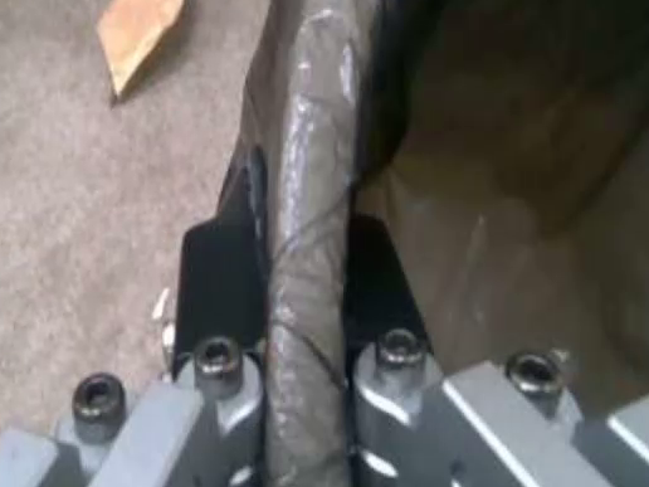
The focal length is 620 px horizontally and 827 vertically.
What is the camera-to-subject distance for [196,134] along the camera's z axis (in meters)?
0.733

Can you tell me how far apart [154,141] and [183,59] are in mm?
129

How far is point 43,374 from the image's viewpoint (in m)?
0.548

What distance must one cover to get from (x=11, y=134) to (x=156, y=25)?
0.209 metres

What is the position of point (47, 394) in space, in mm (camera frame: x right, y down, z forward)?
(-255, 105, 536)

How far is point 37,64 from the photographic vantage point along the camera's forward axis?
30.36 inches

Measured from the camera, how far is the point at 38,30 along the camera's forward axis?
0.807 meters

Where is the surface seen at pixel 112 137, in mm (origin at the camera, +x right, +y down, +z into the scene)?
(-260, -96, 715)

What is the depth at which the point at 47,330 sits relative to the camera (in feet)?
1.876

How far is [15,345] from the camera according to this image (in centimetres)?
55.7

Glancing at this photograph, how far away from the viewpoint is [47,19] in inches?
32.39

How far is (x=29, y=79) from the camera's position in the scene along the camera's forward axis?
751 millimetres

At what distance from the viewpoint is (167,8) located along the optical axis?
30.47 inches

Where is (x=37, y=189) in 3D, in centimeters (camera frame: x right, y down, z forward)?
(-33.0, -4.5, 65.9)
